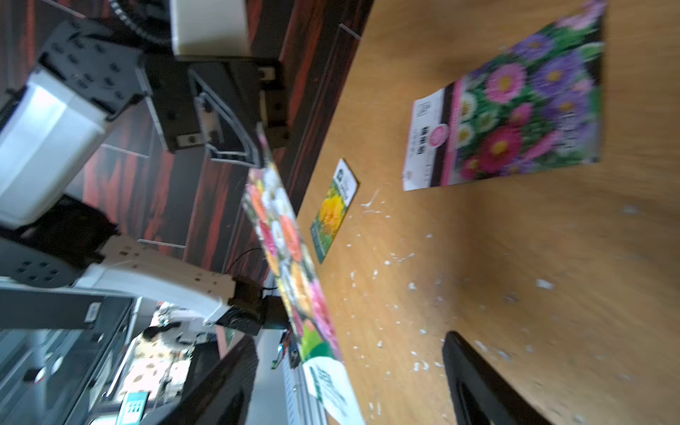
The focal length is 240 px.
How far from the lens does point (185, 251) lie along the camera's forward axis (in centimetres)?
71.9

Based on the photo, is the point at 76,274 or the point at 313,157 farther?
the point at 313,157

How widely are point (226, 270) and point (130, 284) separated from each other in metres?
0.46

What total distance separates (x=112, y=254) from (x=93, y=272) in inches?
1.09

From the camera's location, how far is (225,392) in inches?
2.79

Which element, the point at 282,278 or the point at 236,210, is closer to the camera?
the point at 282,278

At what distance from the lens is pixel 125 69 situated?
0.652 feet

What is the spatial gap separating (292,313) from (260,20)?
0.62 meters

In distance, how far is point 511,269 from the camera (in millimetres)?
173

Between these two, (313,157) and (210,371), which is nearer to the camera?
(210,371)

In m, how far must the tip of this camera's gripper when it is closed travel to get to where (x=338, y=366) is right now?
0.06

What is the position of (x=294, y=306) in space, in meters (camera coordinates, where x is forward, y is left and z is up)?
(0.184, 0.038, -0.069)

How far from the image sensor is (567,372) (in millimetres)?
136

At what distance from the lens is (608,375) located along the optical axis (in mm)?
122

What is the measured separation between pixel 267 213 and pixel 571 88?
9.02 inches

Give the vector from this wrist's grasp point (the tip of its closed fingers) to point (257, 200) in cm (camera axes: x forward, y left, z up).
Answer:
(9.2, 6.9, 5.8)

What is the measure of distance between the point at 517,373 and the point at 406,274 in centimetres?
12.1

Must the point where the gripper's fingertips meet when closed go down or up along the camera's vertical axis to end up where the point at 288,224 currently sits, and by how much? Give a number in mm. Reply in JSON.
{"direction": "up", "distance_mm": 43}

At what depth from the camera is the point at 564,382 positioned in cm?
13.6

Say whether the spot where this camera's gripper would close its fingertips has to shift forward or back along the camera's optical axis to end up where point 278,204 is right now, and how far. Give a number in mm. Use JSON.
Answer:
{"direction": "forward", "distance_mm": 54}

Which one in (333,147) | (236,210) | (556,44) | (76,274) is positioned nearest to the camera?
(556,44)

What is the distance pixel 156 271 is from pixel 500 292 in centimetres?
44.2

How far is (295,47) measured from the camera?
0.59 metres

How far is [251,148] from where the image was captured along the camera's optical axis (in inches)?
5.90

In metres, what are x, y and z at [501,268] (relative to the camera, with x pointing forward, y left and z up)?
(0.179, -0.118, -0.040)

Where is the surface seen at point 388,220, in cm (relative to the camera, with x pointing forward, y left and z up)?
(31.1, -5.8, -1.2)

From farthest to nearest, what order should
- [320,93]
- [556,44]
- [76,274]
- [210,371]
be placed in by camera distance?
[320,93] > [76,274] > [556,44] > [210,371]
